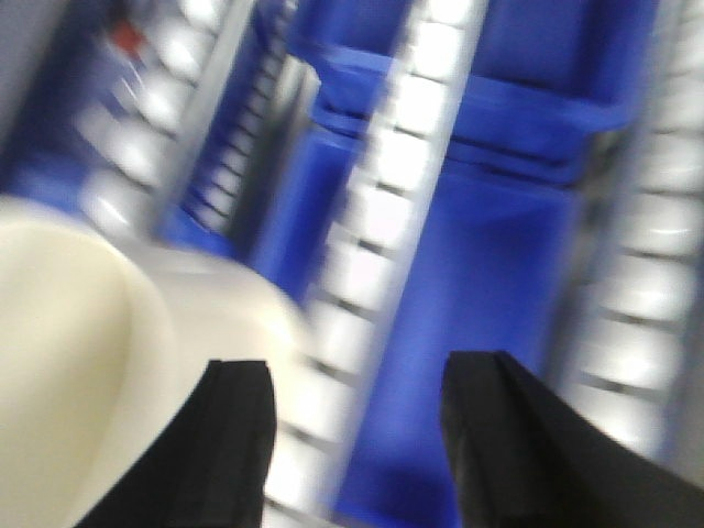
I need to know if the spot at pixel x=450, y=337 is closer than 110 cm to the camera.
Yes.

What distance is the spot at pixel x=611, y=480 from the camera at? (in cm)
7.0 cm.

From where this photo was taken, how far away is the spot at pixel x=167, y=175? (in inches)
12.6 in.

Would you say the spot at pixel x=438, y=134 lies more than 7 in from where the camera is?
Yes.

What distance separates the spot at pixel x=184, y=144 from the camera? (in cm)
32.7 cm.

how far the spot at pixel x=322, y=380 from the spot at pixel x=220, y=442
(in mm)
206 mm.

